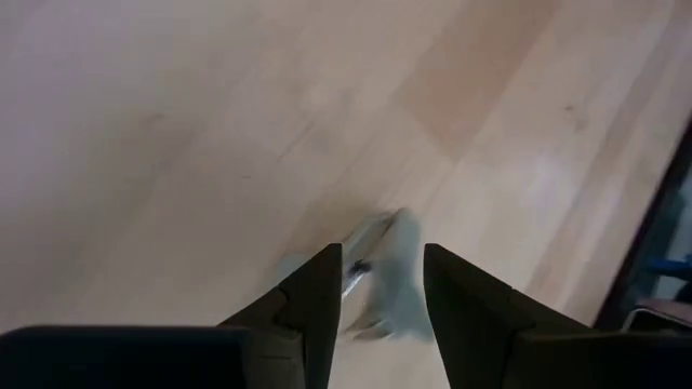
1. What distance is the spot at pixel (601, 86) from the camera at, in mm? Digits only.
231
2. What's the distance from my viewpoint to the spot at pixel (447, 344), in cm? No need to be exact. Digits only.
9
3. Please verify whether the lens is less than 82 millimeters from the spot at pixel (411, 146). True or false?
false
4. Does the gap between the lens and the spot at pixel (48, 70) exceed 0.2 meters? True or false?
false
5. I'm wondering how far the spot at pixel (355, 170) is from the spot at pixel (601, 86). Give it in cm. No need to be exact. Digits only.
20
